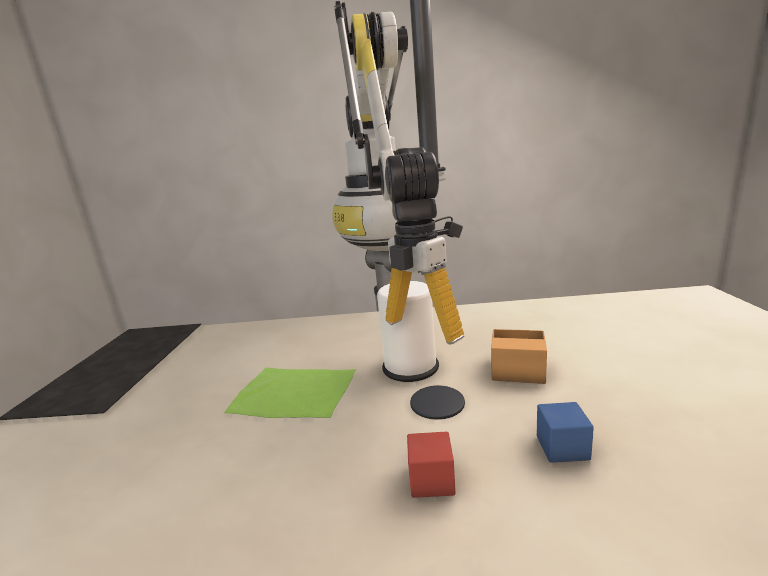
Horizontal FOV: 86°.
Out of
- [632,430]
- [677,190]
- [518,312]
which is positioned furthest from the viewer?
[677,190]

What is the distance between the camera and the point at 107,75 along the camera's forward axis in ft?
8.130

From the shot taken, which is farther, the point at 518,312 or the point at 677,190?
the point at 677,190

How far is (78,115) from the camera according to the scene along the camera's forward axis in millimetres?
2556

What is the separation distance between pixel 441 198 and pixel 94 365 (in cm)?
209.9

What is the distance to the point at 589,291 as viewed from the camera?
282.8 cm

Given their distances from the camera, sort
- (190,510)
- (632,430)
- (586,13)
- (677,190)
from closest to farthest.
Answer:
1. (190,510)
2. (632,430)
3. (586,13)
4. (677,190)

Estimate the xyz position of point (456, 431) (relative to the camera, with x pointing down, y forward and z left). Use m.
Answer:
(0.236, 0.679, -0.119)

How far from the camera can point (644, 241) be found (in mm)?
2705

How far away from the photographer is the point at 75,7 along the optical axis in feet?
7.766

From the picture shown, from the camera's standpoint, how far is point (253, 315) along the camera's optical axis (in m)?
2.961

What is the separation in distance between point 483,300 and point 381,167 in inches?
90.61

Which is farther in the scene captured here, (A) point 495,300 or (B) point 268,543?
(A) point 495,300

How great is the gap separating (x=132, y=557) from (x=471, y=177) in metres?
2.488

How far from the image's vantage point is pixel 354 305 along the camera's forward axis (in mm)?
2912

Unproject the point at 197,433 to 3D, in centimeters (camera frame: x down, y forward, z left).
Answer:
(26.1, 74.2, 33.5)

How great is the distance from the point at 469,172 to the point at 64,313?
2646 mm

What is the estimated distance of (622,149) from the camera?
2527mm

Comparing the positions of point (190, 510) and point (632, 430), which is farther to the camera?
point (632, 430)

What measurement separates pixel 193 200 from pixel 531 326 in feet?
7.959

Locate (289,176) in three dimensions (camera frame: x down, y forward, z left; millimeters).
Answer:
(-712, 2638, 603)

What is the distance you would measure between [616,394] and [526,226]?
2.116 meters

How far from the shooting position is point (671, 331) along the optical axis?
927mm
